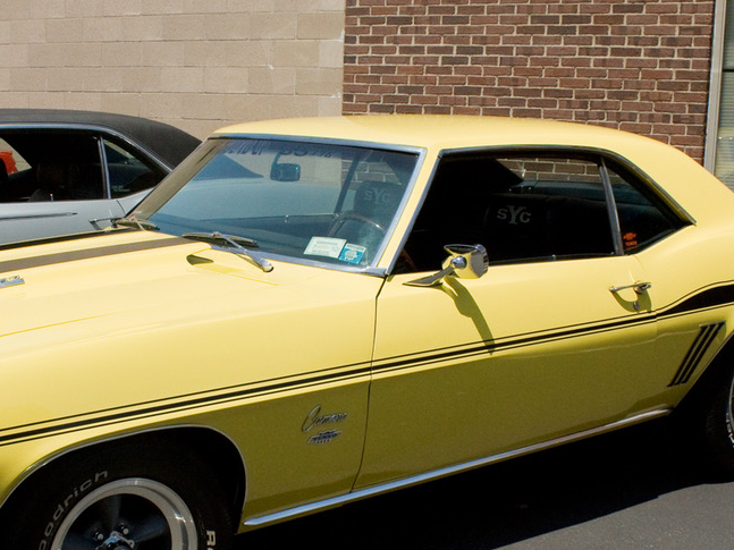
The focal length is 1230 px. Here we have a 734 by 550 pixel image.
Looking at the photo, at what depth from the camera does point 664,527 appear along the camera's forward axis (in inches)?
195

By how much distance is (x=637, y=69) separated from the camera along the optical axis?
31.5 ft

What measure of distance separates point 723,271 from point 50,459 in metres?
3.11

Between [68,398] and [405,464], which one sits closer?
[68,398]

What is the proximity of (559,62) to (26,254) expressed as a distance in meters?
6.26

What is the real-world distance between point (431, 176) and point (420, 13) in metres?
6.26

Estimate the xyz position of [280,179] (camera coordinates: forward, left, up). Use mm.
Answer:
(4666, 329, 361)

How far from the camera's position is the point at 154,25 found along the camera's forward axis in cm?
1188

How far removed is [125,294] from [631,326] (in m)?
2.04

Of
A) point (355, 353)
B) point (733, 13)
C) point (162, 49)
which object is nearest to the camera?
point (355, 353)

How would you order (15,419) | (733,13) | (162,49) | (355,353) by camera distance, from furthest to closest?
(162,49), (733,13), (355,353), (15,419)

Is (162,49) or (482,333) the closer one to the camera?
(482,333)

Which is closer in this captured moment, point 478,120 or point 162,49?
point 478,120

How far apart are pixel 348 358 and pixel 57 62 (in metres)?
9.51

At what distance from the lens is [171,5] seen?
1175cm

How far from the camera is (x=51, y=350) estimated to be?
3.31m

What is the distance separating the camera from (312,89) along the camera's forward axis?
1099 cm

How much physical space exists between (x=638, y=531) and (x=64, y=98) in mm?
9142

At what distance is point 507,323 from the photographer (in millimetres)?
4358

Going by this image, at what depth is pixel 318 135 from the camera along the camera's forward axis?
472 centimetres

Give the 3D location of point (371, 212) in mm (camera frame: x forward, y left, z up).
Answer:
(4306, -14, 217)

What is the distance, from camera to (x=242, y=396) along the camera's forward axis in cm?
361

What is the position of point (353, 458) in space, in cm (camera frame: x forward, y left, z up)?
(395, 4, -59)
